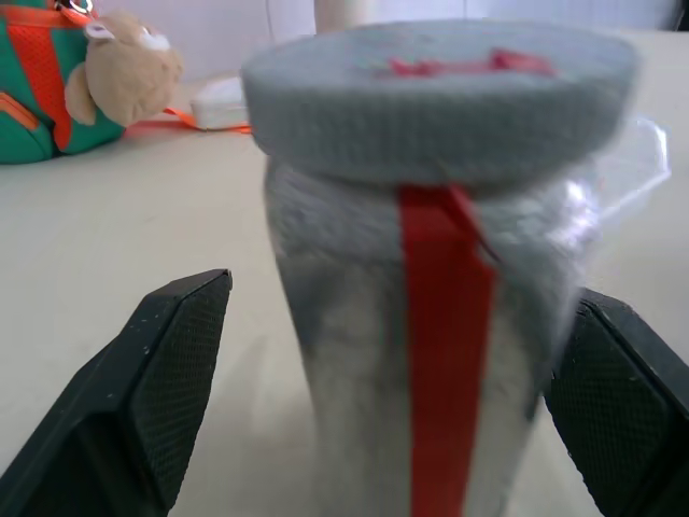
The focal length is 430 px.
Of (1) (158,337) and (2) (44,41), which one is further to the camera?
(2) (44,41)

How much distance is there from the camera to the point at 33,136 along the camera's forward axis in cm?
32.2

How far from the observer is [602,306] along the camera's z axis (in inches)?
2.90

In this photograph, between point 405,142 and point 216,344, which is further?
point 216,344

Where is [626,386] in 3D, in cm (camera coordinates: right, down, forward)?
(4.3, 1.9, 6.4)

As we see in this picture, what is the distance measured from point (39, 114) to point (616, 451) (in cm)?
40.0

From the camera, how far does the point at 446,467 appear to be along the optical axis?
0.067 meters

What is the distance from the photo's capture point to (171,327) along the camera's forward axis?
6.7 centimetres

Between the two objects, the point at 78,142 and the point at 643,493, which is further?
the point at 78,142

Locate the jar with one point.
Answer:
[430,323]

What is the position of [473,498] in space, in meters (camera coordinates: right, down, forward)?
(0.023, 0.042, 0.075)

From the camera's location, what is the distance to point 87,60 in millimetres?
302

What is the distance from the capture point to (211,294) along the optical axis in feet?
0.285

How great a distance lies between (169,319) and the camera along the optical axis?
6.8 centimetres

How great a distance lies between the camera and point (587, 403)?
0.073 meters

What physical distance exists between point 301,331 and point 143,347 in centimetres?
2.4

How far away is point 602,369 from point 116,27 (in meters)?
0.357

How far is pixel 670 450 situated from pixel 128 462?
76mm
